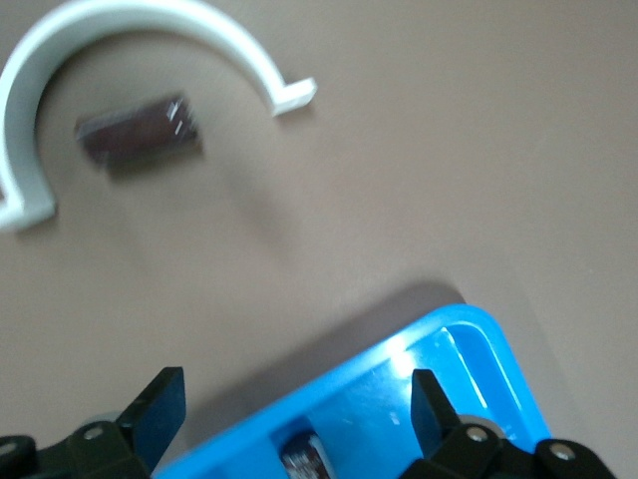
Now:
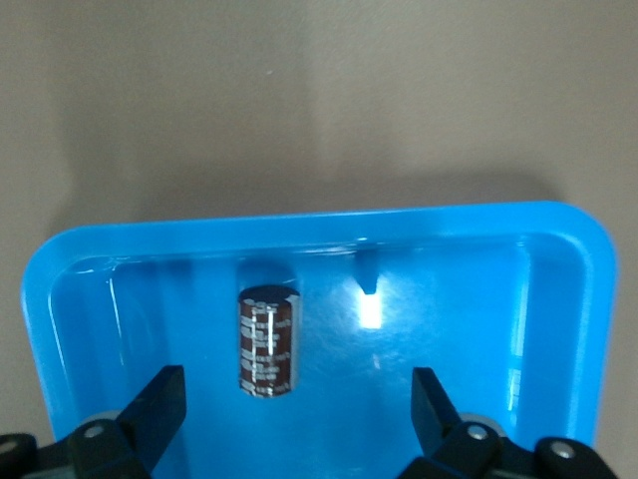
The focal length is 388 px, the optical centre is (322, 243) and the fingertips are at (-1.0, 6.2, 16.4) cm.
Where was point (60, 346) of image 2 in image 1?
out of view
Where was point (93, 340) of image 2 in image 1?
out of view
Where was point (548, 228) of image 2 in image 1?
[454, 320]
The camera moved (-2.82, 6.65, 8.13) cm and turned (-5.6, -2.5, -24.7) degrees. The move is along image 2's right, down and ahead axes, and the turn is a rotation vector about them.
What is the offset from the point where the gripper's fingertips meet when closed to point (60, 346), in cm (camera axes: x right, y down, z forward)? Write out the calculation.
Match in image 1: out of view, so can't triangulate
Depth ≈ 17.3 cm
Right of the camera ≈ -11.8 cm
Down from the camera ≈ 4.7 cm
Offset = (right, down, depth) - fingertips = (-11.8, 4.7, 17.3) - (-1.0, 6.2, 16.4) = (-10.8, -1.5, 0.9) cm
Between the fingers? no
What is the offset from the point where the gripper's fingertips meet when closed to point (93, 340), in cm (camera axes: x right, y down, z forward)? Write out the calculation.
Match in image 1: out of view, so can't triangulate
Depth ≈ 18.8 cm
Right of the camera = (x - centre x) · depth / focal length = (93 - 322) · 18.8 / 388 = -11.1 cm
Down from the camera = (y - centre y) · depth / focal length = (340 - 243) · 18.8 / 388 = 4.7 cm
Offset = (right, down, depth) - fingertips = (-11.1, 4.7, 18.8) - (-1.0, 6.2, 16.4) = (-10.1, -1.5, 2.4) cm
Between the fingers? no
